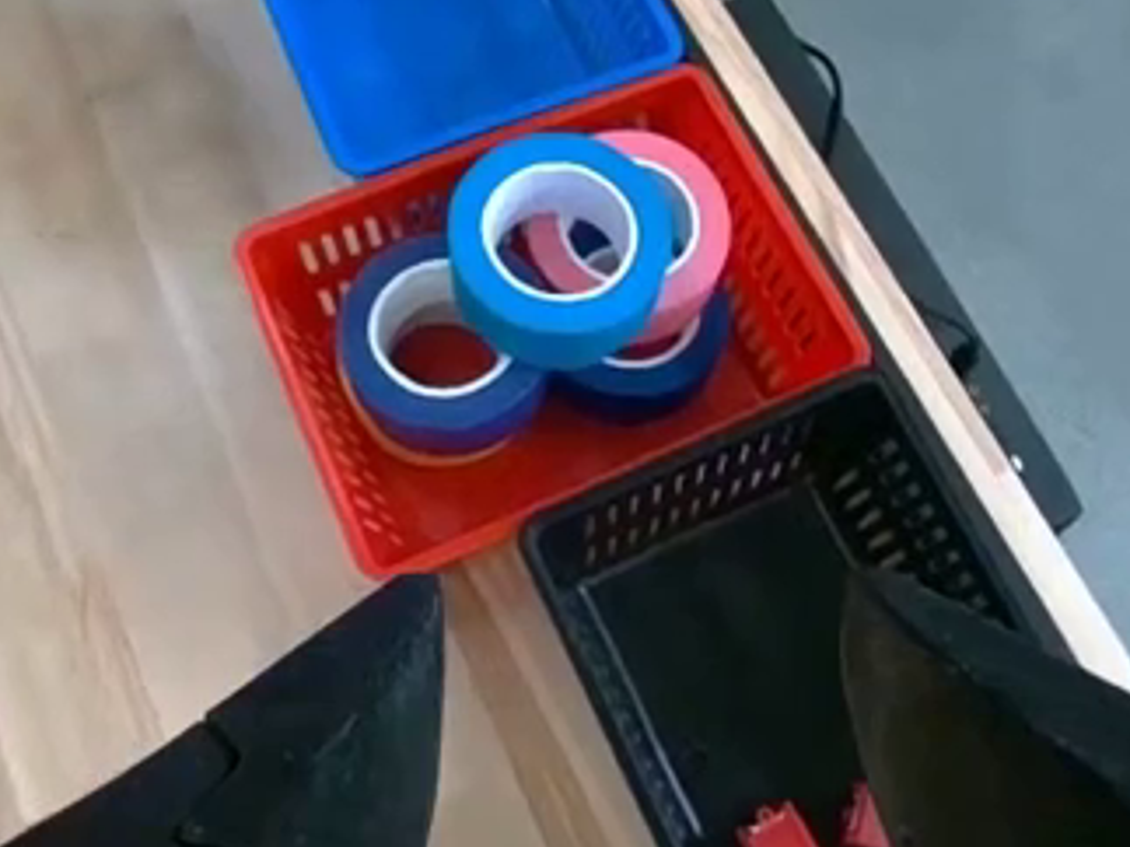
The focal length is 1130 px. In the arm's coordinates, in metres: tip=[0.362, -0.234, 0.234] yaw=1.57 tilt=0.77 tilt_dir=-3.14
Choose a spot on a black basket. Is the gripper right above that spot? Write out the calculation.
Black basket: pixel (690, 561)
Spot straight below the gripper: (596, 806)
Error right in the picture ≈ 0.029 m
Error up in the picture ≈ 0.071 m
Picture right, in the arm's axes = (cos(yaw), sin(yaw)) = (cos(1.57), sin(1.57)) = (0.001, 1.000)
Picture up, in the arm's axes = (-sin(yaw), cos(yaw)) = (-1.000, 0.001)
Move = error right · picture right + error up · picture up = 0.029 · (0.001, 1.000) + 0.071 · (-1.000, 0.001) = (-0.071, 0.029) m
Goal = tip + move = (0.362, -0.234) + (-0.071, 0.029) = (0.291, -0.205) m
Length of the move = √((-0.071)² + 0.029²) = 0.077 m
Lined up (within 0.02 m)? 0.077 ≥ 0.02, so no
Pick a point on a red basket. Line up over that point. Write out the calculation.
Red basket: pixel (428, 512)
Spot straight below the gripper: (596, 806)
Error right in the picture ≈ -0.052 m
Error up in the picture ≈ 0.087 m
Picture right, in the arm's axes = (cos(yaw), sin(yaw)) = (cos(1.57), sin(1.57)) = (0.001, 1.000)
Picture up, in the arm's axes = (-sin(yaw), cos(yaw)) = (-1.000, 0.001)
Move = error right · picture right + error up · picture up = -0.052 · (0.001, 1.000) + 0.087 · (-1.000, 0.001) = (-0.087, -0.052) m
Goal = tip + move = (0.362, -0.234) + (-0.087, -0.052) = (0.275, -0.286) m
Length of the move = √((-0.087)² + (-0.052)²) = 0.101 m
Lined up already (within 0.02 m)? 0.101 ≥ 0.02, so no
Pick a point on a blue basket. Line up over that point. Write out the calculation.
Blue basket: pixel (467, 1)
Spot straight below the gripper: (596, 806)
Error right in the picture ≈ -0.045 m
Error up in the picture ≈ 0.283 m
Picture right, in the arm's axes = (cos(yaw), sin(yaw)) = (cos(1.57), sin(1.57)) = (0.001, 1.000)
Picture up, in the arm's axes = (-sin(yaw), cos(yaw)) = (-1.000, 0.001)
Move = error right · picture right + error up · picture up = -0.045 · (0.001, 1.000) + 0.283 · (-1.000, 0.001) = (-0.283, -0.045) m
Goal = tip + move = (0.362, -0.234) + (-0.283, -0.045) = (0.079, -0.279) m
Length of the move = √((-0.283)² + (-0.045)²) = 0.287 m
Lined up already (within 0.02 m)? 0.287 ≥ 0.02, so no
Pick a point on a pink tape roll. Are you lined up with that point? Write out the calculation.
Pink tape roll: pixel (683, 173)
Spot straight below the gripper: (596, 806)
Error right in the picture ≈ 0.027 m
Error up in the picture ≈ 0.175 m
Picture right, in the arm's axes = (cos(yaw), sin(yaw)) = (cos(1.57), sin(1.57)) = (0.001, 1.000)
Picture up, in the arm's axes = (-sin(yaw), cos(yaw)) = (-1.000, 0.001)
Move = error right · picture right + error up · picture up = 0.027 · (0.001, 1.000) + 0.175 · (-1.000, 0.001) = (-0.175, 0.027) m
Goal = tip + move = (0.362, -0.234) + (-0.175, 0.027) = (0.187, -0.207) m
Length of the move = √((-0.175)² + 0.027²) = 0.177 m
Lined up (within 0.02 m)? 0.177 ≥ 0.02, so no
